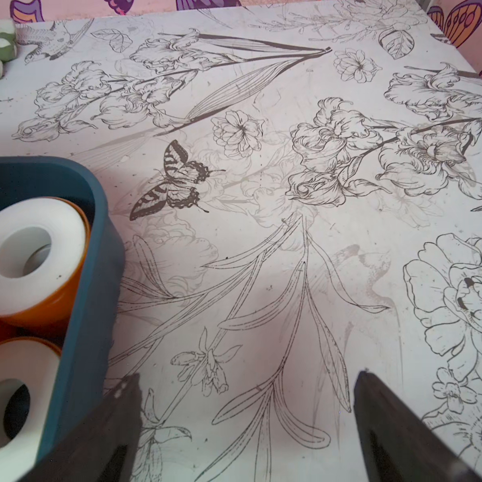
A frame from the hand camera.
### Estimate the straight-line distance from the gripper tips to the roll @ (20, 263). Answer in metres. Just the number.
0.161

